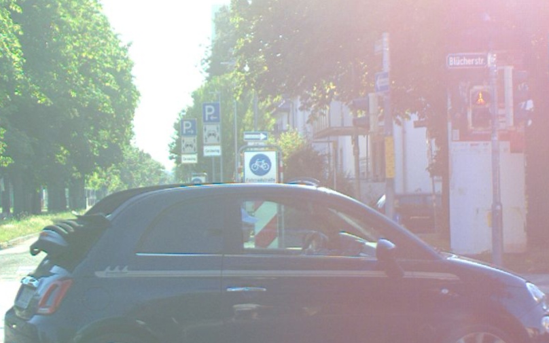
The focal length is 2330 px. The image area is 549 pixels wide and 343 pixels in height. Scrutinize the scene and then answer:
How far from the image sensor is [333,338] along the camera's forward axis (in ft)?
46.7

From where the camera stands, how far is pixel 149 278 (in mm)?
14044

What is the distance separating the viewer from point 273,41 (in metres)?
57.5

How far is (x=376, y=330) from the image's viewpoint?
46.9 ft

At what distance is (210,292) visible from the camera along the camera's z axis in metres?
14.1

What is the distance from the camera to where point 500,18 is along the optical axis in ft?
130

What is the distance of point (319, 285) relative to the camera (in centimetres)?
1422
